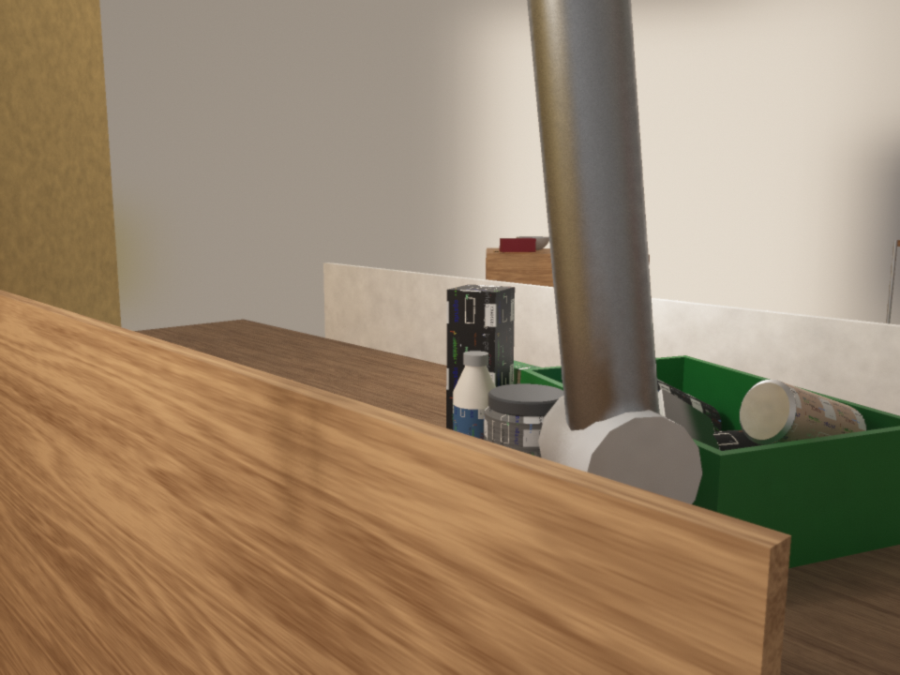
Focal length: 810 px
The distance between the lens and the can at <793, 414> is 30.7 inches.
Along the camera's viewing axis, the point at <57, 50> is 188.2 inches out.
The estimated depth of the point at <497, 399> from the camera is 31.2 inches.
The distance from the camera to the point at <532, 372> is 40.6 inches.
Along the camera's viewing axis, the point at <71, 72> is 194.6 inches out.
